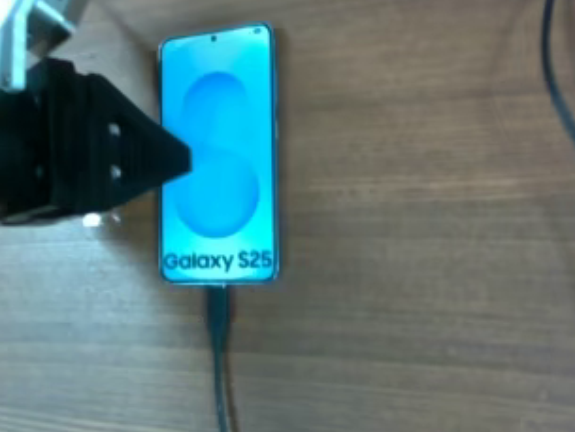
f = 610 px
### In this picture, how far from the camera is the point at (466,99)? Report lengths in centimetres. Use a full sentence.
The depth of the point at (466,99) is 33.2 centimetres.

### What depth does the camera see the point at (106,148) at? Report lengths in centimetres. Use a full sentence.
The point at (106,148) has a depth from the camera of 26.9 centimetres.

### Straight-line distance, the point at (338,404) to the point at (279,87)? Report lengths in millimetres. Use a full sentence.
The Euclidean distance from the point at (338,404) to the point at (279,87) measures 177 millimetres.

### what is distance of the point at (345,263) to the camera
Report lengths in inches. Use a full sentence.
Along the camera's viewing axis, the point at (345,263) is 13.2 inches out.

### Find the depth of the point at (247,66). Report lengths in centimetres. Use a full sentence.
Seen from the camera, the point at (247,66) lies at a depth of 35.0 centimetres.

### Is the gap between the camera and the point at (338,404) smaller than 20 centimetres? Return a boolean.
false

